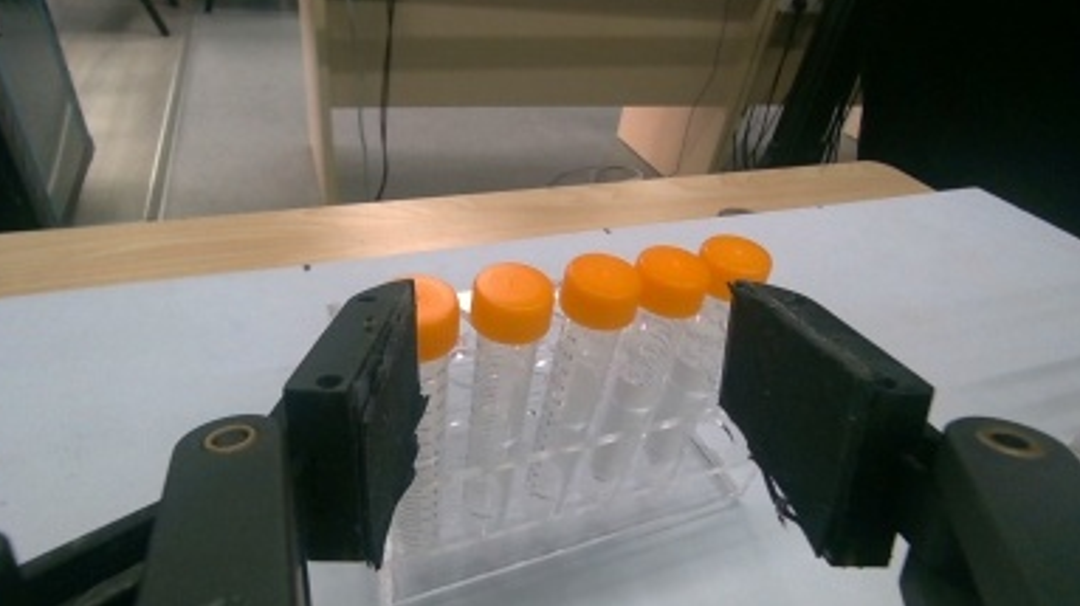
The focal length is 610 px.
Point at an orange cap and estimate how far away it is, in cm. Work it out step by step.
Pixel: (511, 286)
Opposite edges: (472, 303), (551, 303)
Size in the image = 551 − 472 = 79 px
Physical size ≈ 1.9 cm
Distance from the camera = focal length × physical size ÷ size in the image = 610 × 1.9 ÷ 79 = 14.7 cm
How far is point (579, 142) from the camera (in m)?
2.32
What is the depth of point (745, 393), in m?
0.10
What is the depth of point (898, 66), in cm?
127.4
